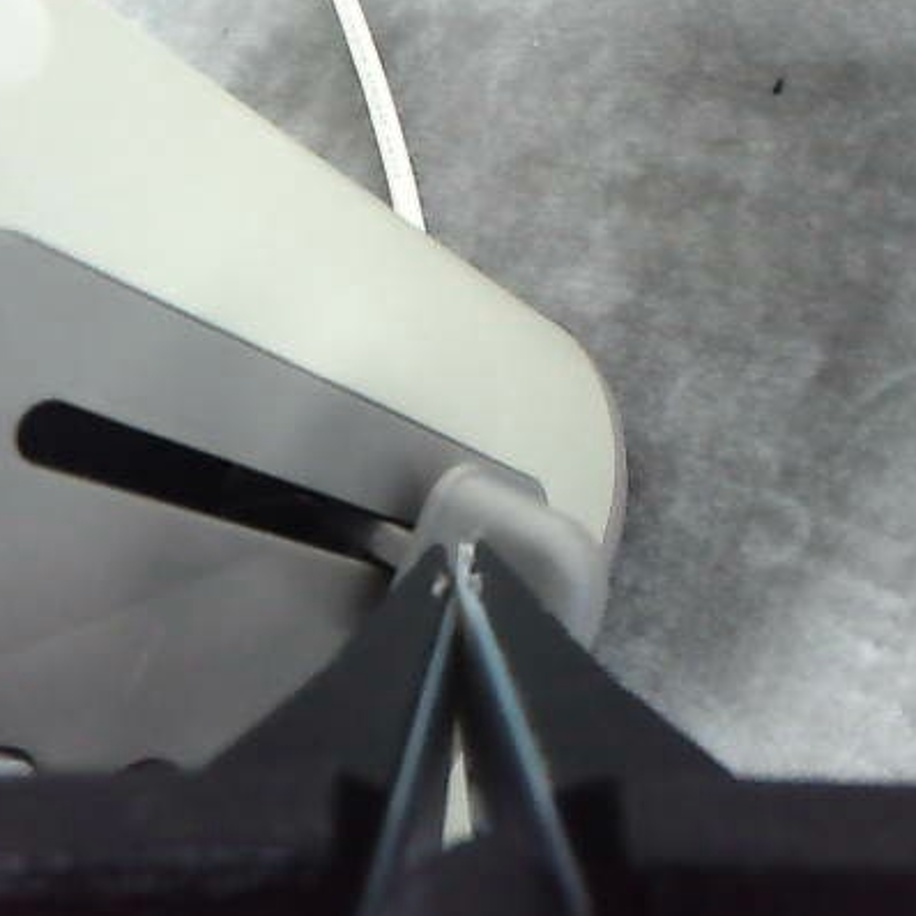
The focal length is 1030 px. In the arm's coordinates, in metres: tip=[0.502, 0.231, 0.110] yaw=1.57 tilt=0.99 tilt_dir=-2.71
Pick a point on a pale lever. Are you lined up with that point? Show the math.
Pale lever: at (500, 523)
Going straight down, the gripper lands at: (716, 734)
Gap right in the picture: about 0.000 m
Gap up in the picture: about 0.015 m
Picture right, in the arm's axes = (cos(yaw), sin(yaw)) = (cos(1.57), sin(1.57)) = (0.001, 1.000)
Picture up, in the arm's axes = (-sin(yaw), cos(yaw)) = (-1.000, 0.001)
Move = gap right * picture right + gap up * picture up = 0.000 * (0.001, 1.000) + 0.015 * (-1.000, 0.001) = (-0.015, 0.000) m
New position = tip + move = (0.502, 0.231) + (-0.015, 0.000) = (0.487, 0.231) m
Length of the move = sqrt((-0.015)^2 + 0.000^2) = 0.015 m
Lined up (within 0.02 m)? 0.015 < 0.02, so yes
